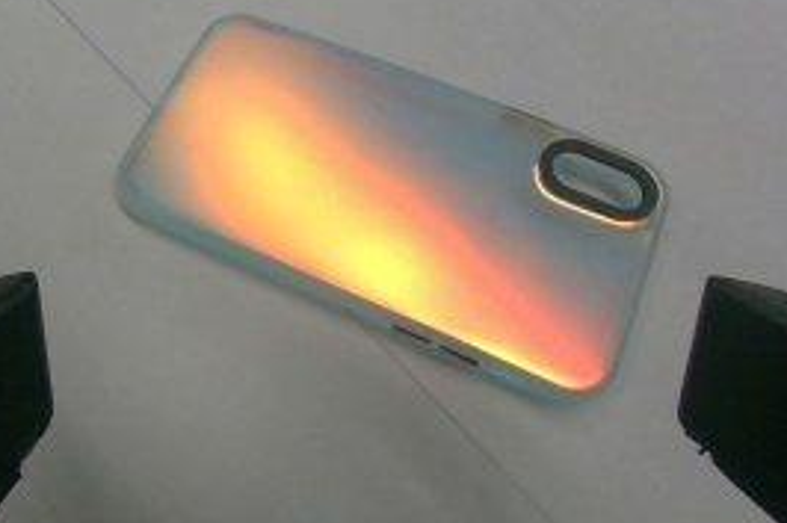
<question>Whats the length of the case
Give it in m. Leave out the unit.</question>
<answer>0.153</answer>
